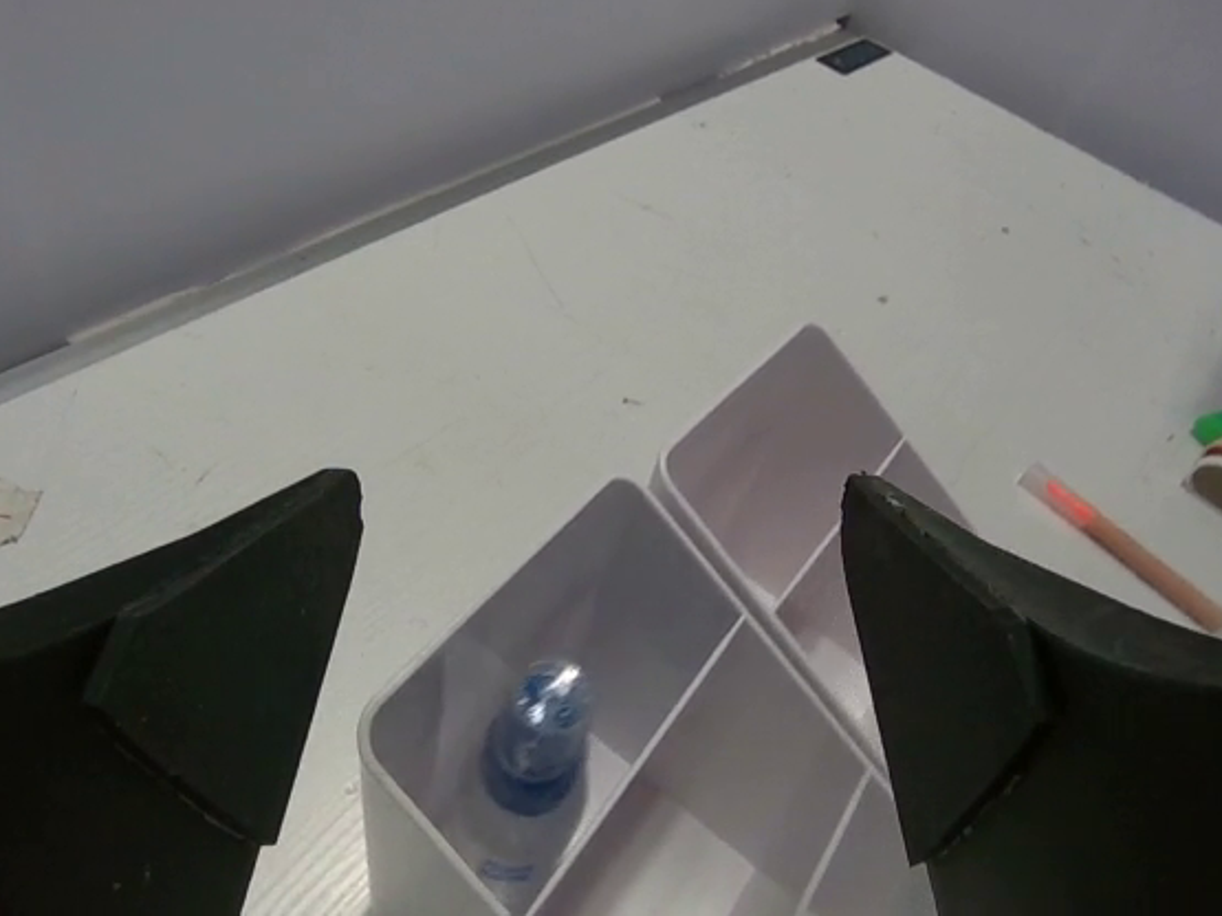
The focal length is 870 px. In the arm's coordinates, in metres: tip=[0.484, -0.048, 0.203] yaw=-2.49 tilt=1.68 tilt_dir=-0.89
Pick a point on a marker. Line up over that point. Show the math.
Marker: pixel (1174, 586)
Going straight down, the gripper lands at: (482, 855)
Offset right in the picture ≈ 0.322 m
Offset up in the picture ≈ 0.143 m
Picture right, in the arm's axes = (cos(yaw), sin(yaw)) = (cos(-2.49), sin(-2.49)) = (-0.795, -0.606)
Picture up, in the arm's axes = (-sin(yaw), cos(yaw)) = (0.606, -0.795)
Move = offset right × picture right + offset up × picture up = 0.322 × (-0.795, -0.606) + 0.143 × (0.606, -0.795) = (-0.169, -0.309) m
Goal = tip + move = (0.484, -0.048) + (-0.169, -0.309) = (0.315, -0.357) m
Distance to move = √((-0.169)² + (-0.309)²) = 0.352 m
Lined up before moving (within 0.02 m)? 0.352 ≥ 0.02, so no
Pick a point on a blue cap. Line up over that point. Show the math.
Blue cap: pixel (538, 740)
Going straight down, the gripper lands at: (482, 855)
Offset right in the picture ≈ 0.000 m
Offset up in the picture ≈ -0.018 m, ignoring height (the point only appears above the landing spot because of the viewpoint)
Picture right, in the arm's axes = (cos(yaw), sin(yaw)) = (cos(-2.49), sin(-2.49)) = (-0.795, -0.606)
Picture up, in the arm's axes = (-sin(yaw), cos(yaw)) = (0.606, -0.795)
Move = offset right × picture right + offset up × picture up = 0.000 × (-0.795, -0.606) + (-0.018) × (0.606, -0.795) = (-0.011, 0.014) m
Goal = tip + move = (0.484, -0.048) + (-0.011, 0.014) = (0.473, -0.034) m
Distance to move = √((-0.011)² + 0.014²) = 0.018 m
Lined up before moving (within 0.02 m)? 0.018 < 0.02, so yes
